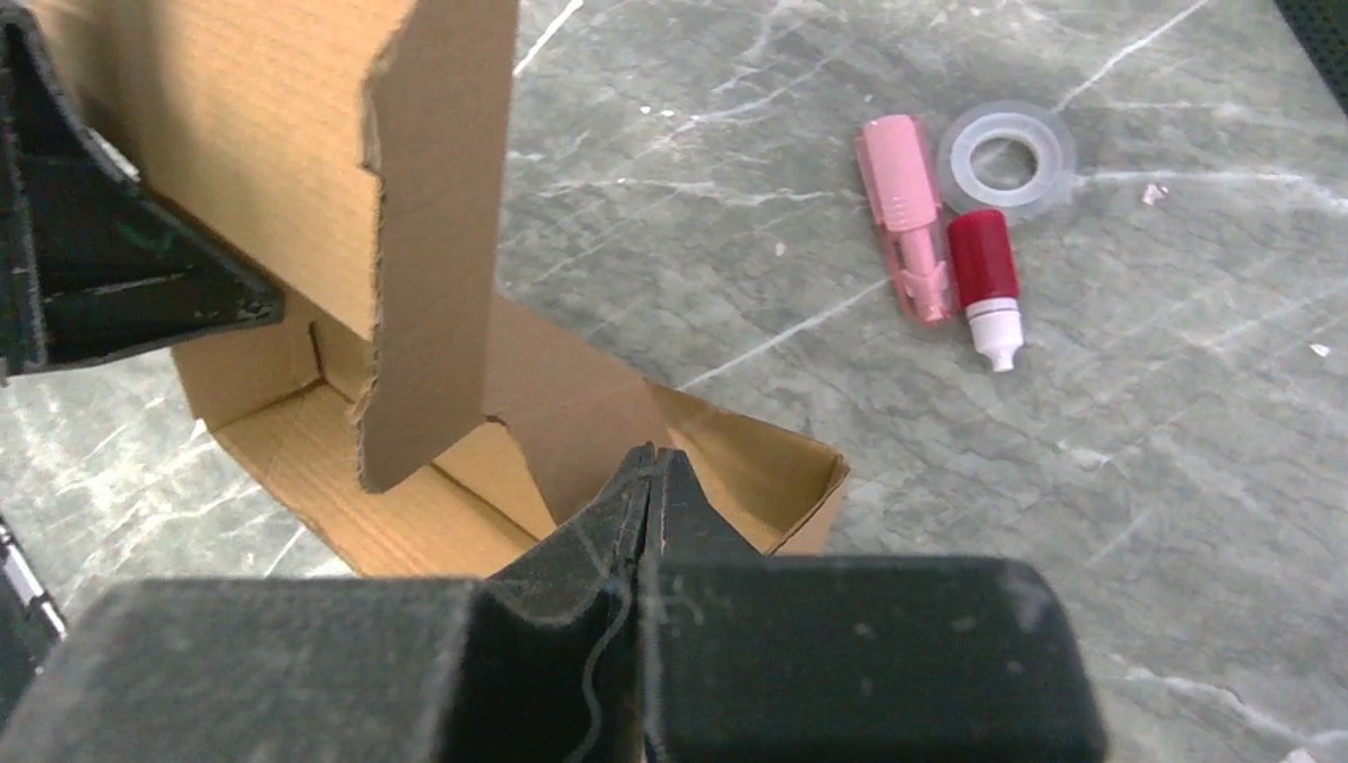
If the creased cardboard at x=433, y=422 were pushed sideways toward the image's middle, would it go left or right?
right

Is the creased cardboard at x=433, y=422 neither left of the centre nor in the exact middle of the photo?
no

